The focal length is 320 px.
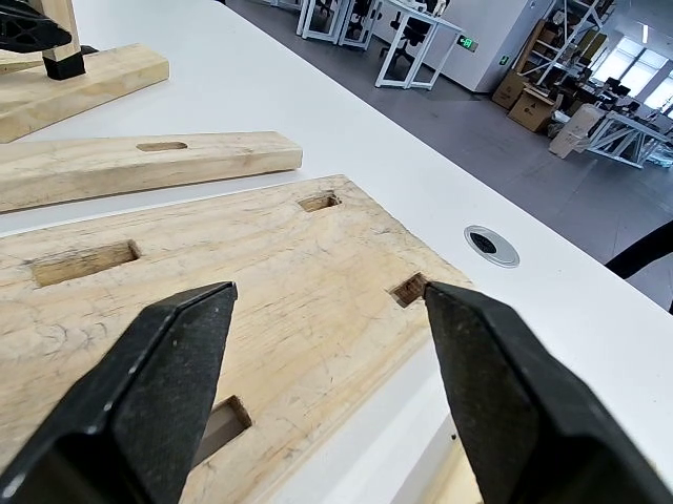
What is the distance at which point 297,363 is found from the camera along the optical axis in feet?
0.44

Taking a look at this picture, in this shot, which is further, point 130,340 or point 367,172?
point 367,172

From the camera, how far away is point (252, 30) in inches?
21.96

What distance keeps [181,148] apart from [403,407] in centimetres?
22.0

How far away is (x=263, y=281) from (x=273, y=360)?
0.140 ft

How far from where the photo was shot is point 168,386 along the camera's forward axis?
2.49 inches

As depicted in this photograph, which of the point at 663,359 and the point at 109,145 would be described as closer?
the point at 109,145

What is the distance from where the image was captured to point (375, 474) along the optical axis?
140 millimetres

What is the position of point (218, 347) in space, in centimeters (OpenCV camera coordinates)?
(-3.2, 2.1, 8.9)

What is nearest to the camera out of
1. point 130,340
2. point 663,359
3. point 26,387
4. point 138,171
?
point 130,340

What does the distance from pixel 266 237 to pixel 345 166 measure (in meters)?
0.18

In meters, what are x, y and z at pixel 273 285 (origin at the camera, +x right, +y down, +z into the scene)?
(-0.029, 0.006, 0.159)

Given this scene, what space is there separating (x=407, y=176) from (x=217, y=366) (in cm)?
32.5

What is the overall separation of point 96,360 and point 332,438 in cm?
9.9

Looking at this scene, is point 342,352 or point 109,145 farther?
point 109,145

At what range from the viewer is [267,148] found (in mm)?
255

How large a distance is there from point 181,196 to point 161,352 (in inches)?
7.23

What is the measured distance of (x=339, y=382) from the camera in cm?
13.5

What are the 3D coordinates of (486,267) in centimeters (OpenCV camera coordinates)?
(13.7, -0.5, 28.6)

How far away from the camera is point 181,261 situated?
15.1cm

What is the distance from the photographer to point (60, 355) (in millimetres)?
108

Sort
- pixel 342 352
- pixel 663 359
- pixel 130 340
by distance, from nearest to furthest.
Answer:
pixel 130 340 → pixel 342 352 → pixel 663 359

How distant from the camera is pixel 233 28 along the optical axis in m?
0.53
